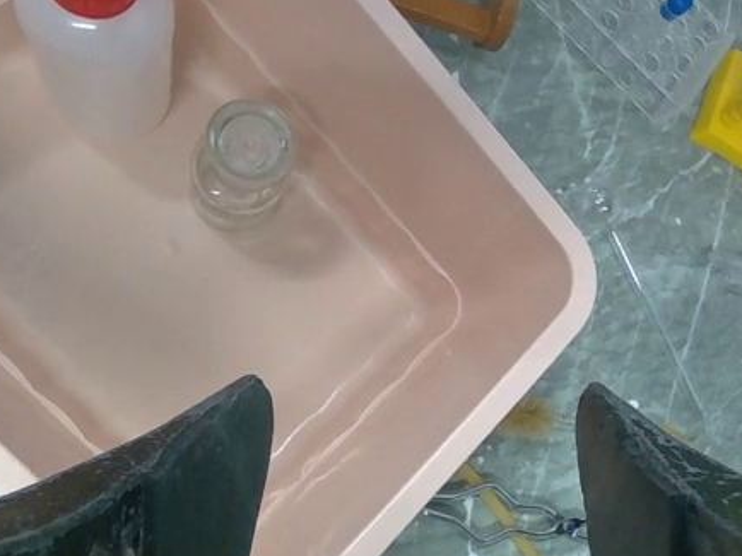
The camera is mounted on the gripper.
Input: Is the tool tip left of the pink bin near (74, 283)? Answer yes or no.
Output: no
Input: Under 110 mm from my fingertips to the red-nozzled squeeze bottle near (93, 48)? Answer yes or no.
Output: no
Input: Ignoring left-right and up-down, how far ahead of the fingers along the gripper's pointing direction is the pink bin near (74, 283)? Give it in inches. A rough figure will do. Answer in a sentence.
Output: The gripper's remaining advance to be level with the pink bin near (74, 283) is 6 in.
